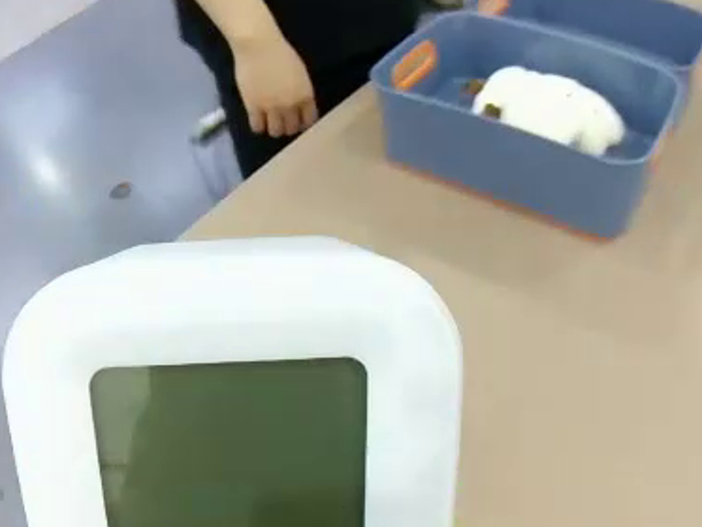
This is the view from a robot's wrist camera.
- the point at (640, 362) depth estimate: 0.512 m
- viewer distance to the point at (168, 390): 0.090 m
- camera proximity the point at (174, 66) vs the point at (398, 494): the point at (398, 494)
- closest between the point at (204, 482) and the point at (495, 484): the point at (204, 482)
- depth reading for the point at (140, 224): 2.053 m
